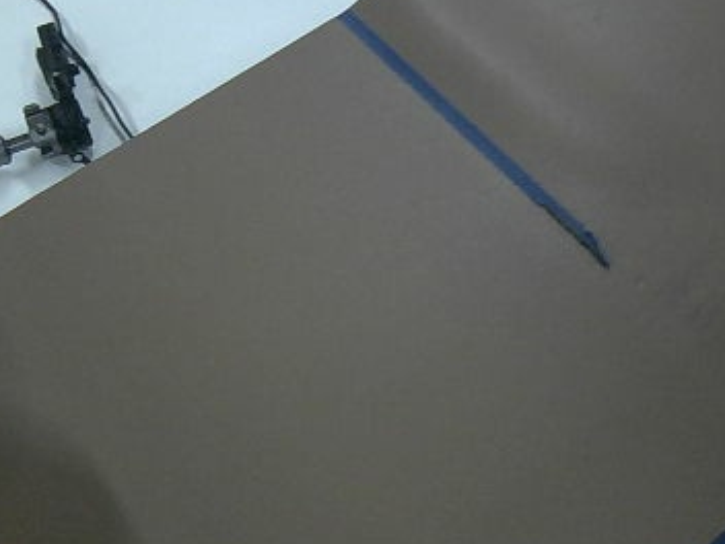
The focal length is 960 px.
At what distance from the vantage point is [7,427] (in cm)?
50.8

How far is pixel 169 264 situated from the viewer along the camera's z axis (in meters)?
0.55

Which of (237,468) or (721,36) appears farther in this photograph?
(721,36)

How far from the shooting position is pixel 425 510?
465 mm

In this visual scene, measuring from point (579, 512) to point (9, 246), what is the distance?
14.02 inches

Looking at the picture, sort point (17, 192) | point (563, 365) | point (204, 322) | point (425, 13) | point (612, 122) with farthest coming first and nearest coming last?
point (17, 192), point (425, 13), point (612, 122), point (204, 322), point (563, 365)

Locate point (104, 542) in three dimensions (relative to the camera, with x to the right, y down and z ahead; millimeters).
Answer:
(-128, 134, 472)

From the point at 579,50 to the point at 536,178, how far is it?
10.3cm

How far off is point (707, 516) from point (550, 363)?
106mm

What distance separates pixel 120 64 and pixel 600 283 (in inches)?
16.64

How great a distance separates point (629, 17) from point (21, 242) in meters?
0.40

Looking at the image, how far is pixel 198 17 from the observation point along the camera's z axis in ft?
2.53

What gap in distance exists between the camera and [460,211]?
552 millimetres

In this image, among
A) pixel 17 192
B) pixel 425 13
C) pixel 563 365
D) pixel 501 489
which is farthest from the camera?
pixel 17 192

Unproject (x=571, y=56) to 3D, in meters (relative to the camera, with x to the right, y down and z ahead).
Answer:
(0.131, -0.135, 0.604)

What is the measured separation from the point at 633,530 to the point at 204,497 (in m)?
0.21

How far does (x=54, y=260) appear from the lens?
560 mm

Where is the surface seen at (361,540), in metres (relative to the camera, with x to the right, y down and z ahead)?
(-0.001, 0.131, 0.461)

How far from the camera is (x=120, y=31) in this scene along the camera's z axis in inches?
30.30

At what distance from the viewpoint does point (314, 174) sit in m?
0.57

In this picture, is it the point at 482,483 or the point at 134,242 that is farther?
the point at 134,242

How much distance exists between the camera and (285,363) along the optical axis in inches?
20.17

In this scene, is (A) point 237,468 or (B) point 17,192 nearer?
(A) point 237,468
